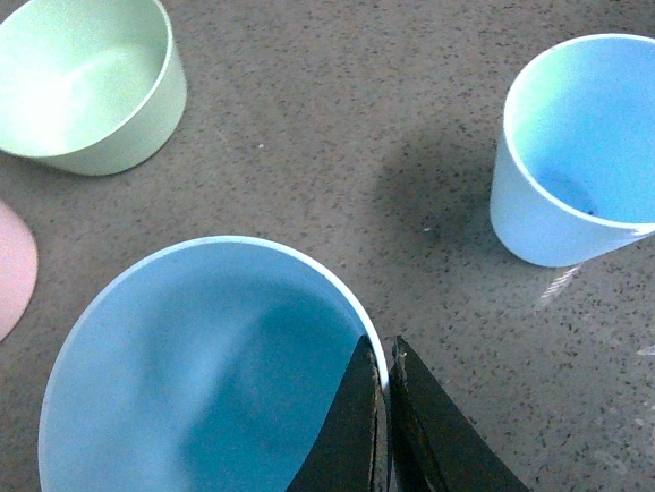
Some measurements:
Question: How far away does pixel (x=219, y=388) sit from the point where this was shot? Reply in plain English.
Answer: The depth at pixel (x=219, y=388) is 15.9 cm.

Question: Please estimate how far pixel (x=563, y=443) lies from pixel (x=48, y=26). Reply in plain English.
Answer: Pixel (x=48, y=26) lies at a distance from pixel (x=563, y=443) of about 35.8 cm.

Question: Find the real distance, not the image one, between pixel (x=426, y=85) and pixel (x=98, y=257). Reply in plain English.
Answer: Between pixel (x=426, y=85) and pixel (x=98, y=257), the distance is 21.1 cm.

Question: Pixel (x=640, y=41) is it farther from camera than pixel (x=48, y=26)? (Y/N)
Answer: N

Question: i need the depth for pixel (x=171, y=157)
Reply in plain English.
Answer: The depth at pixel (x=171, y=157) is 27.0 cm.

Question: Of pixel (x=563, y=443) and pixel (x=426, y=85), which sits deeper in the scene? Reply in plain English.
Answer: Of pixel (x=563, y=443) and pixel (x=426, y=85), the one farther from the camera is pixel (x=426, y=85).

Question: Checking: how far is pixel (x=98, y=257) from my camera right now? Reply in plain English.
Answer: The picture puts pixel (x=98, y=257) at a depth of 25.4 cm.

